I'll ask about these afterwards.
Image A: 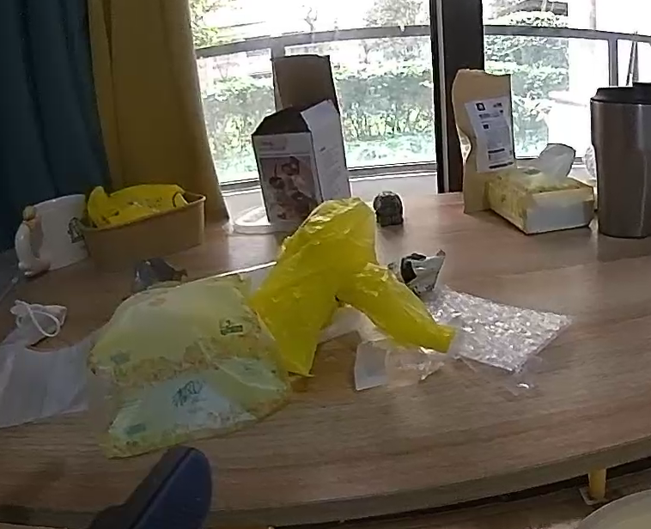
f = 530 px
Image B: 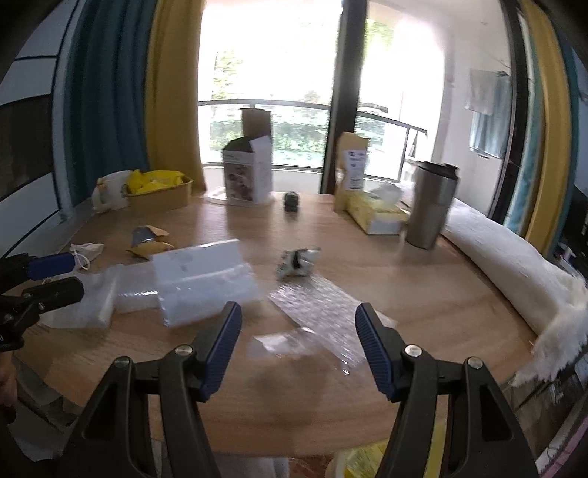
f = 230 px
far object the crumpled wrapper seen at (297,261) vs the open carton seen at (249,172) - The open carton
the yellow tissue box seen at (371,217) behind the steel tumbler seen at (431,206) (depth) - 5.8 centimeters
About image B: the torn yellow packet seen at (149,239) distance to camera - 28.3 centimeters
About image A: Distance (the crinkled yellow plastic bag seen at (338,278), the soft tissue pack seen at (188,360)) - 10.8 centimeters
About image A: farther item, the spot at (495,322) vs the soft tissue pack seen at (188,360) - The spot at (495,322)
